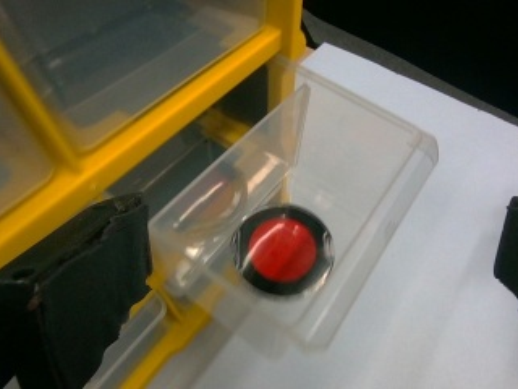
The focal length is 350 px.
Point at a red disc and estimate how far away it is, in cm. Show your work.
Location: (280, 240)
Edges: (250, 249), (316, 249)
Size in the image = 316 − 250 = 66 px
Actual size ≈ 4.0 cm
Depth = focal length × actual size ÷ size in the image = 350 × 4.0 ÷ 66 = 21.2 cm
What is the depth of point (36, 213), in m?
0.11
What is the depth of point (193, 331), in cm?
28.0
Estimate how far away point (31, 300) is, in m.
0.05
